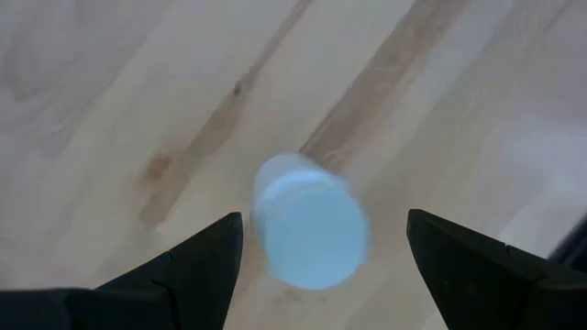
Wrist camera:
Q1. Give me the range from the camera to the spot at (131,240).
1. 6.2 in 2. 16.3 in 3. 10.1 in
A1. 1

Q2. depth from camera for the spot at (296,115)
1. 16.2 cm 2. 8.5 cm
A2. 1

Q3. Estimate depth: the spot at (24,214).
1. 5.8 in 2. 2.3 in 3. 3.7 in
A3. 1

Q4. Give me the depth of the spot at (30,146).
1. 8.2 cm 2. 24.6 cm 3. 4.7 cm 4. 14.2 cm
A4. 4

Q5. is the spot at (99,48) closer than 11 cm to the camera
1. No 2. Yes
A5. 1

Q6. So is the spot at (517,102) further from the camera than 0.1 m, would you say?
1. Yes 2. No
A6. 1

